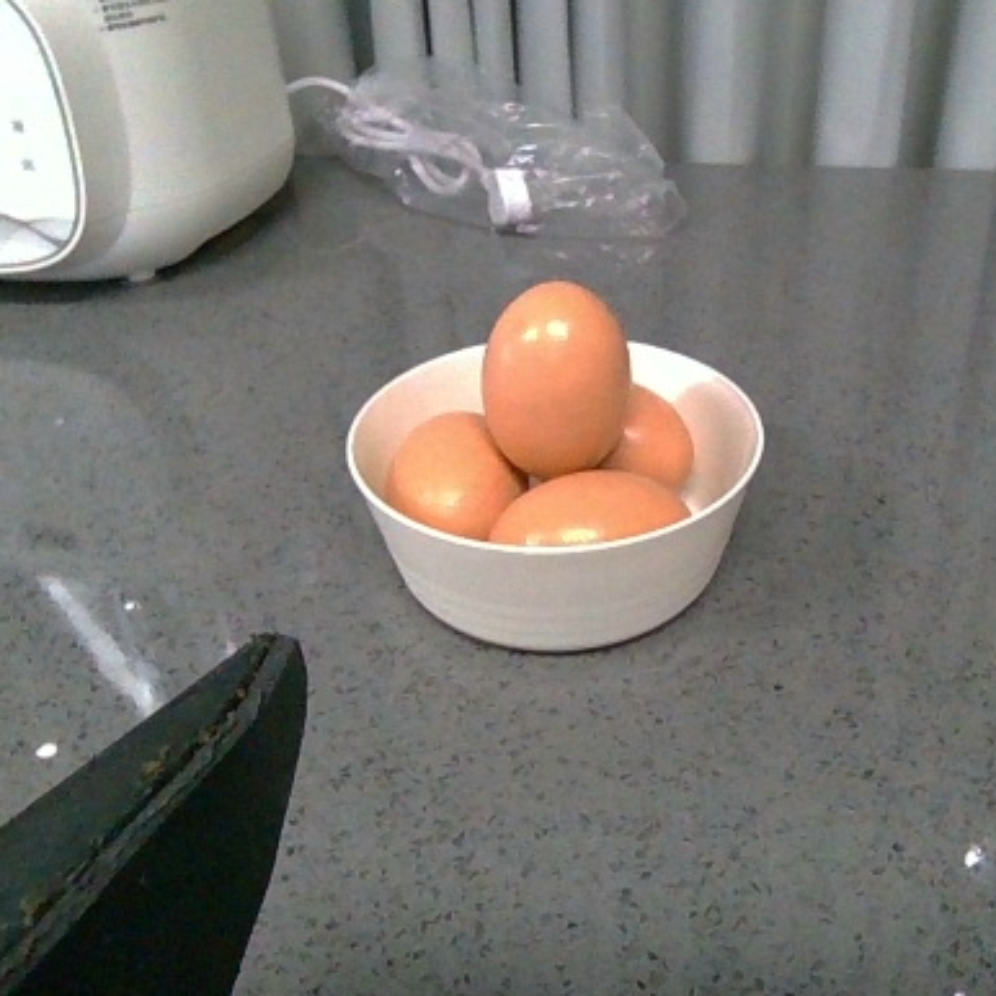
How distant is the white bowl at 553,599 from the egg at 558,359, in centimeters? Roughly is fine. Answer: They're about 6 cm apart.
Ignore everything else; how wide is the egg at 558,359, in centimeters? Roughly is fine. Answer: Best guess: 4 cm.
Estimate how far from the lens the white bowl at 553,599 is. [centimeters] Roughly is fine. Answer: Its depth is about 26 cm.
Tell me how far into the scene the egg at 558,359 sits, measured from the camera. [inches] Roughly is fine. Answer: I'd estimate 11 in.
